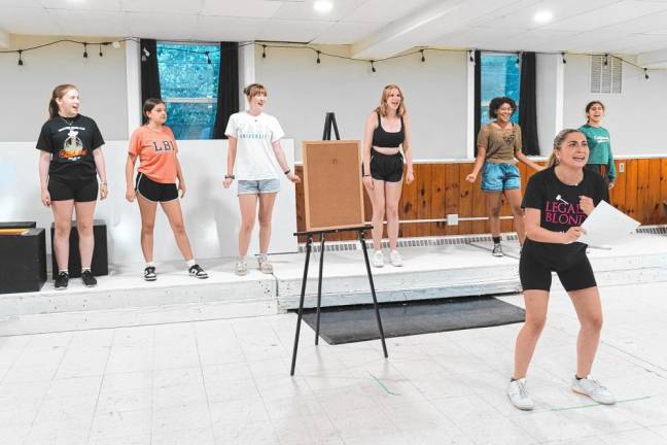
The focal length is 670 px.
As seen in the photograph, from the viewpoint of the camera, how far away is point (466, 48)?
8445 millimetres

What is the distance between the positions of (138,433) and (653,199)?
6.00 meters

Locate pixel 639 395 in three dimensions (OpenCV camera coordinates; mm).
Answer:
(1420, 799, 3096)

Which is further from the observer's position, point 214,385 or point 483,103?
point 483,103

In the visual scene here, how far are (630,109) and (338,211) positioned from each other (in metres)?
7.23

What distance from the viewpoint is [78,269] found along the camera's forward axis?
4.70 m

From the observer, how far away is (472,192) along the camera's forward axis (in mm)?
6371

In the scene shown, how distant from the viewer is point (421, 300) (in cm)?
505

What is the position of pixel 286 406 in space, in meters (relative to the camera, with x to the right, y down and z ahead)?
(-0.21, 0.83, 3.00)

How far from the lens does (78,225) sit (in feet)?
14.7

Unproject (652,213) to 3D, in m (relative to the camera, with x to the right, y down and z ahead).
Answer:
(3.31, -0.09, 6.94)

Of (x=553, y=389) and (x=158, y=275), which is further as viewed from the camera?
(x=158, y=275)

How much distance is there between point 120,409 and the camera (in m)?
2.97

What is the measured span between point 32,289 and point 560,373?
321cm

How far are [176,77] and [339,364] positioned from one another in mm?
5531

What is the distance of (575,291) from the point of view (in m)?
2.88

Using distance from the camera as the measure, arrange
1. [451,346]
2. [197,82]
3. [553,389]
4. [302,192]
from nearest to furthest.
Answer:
[553,389] < [451,346] < [302,192] < [197,82]

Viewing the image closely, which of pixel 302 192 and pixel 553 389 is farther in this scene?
pixel 302 192

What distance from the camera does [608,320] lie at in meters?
4.45

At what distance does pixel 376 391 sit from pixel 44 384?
1.64 m

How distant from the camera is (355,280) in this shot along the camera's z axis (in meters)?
4.86

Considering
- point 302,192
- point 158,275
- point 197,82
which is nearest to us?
point 158,275

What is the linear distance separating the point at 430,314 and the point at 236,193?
1947 millimetres
